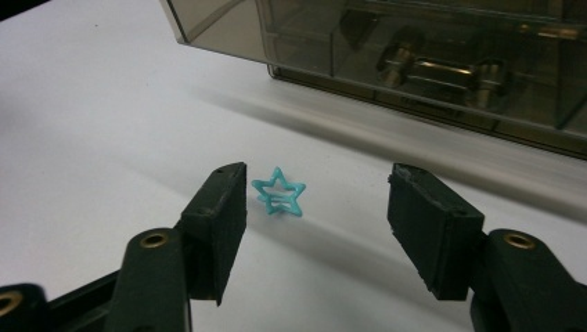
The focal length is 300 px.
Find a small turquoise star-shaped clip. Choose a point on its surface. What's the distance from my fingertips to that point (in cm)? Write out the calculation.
Where the fingertips would meet: at (316, 183), depth ≈ 11.2 cm
Small turquoise star-shaped clip: at (280, 201), depth ≈ 15.9 cm
Ahead = object depth − fingertip depth = 15.9 − 11.2 = 4.7 cm
Right of the fingertips ≈ -1.5 cm
Down from the fingertips ≈ 1.2 cm
Straight-line distance = √(ahead² + right² + down²) = √(4.7² + (-1.5)² + 1.2²) = 5.1 cm
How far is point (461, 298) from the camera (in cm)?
7.3
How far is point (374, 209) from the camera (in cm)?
15.4
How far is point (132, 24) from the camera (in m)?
0.32
